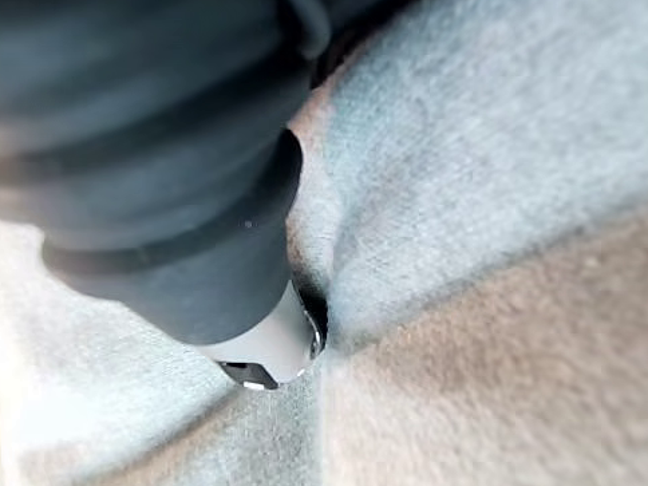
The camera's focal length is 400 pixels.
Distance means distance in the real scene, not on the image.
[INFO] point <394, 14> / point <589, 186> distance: 49 millimetres
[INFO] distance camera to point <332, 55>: 83 millimetres
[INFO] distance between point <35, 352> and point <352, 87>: 114 millimetres
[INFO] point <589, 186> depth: 67 millimetres
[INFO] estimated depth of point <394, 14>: 79 millimetres
